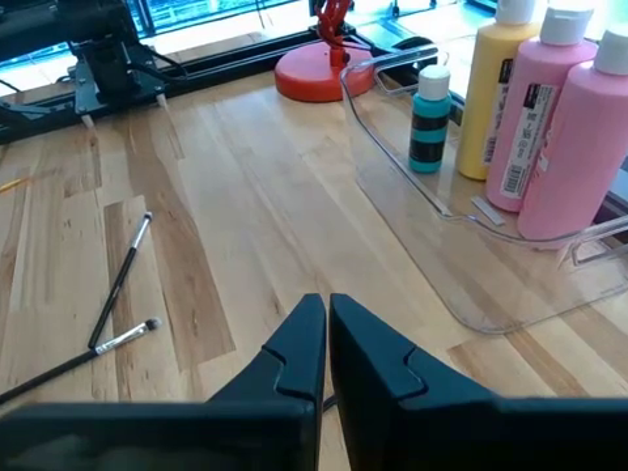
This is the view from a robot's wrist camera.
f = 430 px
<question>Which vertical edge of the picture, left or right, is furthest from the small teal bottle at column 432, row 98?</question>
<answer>left</answer>
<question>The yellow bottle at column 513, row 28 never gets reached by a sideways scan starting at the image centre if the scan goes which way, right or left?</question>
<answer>left</answer>
